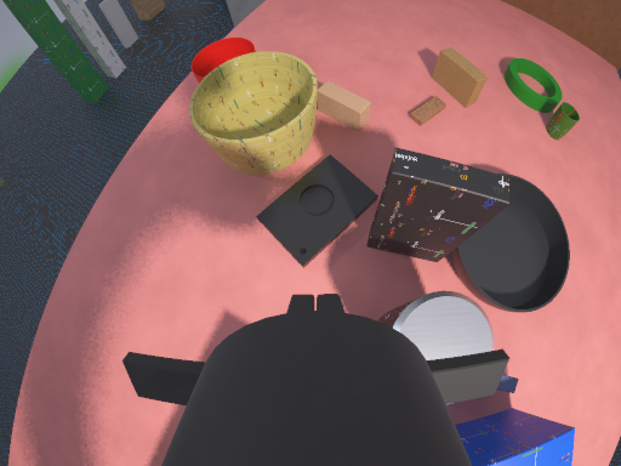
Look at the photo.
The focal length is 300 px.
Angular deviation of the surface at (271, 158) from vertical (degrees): 8
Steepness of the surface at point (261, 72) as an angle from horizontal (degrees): 84
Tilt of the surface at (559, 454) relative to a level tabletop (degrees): 0
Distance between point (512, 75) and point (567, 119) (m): 0.111
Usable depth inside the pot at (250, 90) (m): 0.069
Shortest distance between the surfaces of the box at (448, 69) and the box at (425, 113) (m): 0.028
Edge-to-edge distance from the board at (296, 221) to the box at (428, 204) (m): 0.018
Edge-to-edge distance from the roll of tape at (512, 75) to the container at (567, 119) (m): 0.021
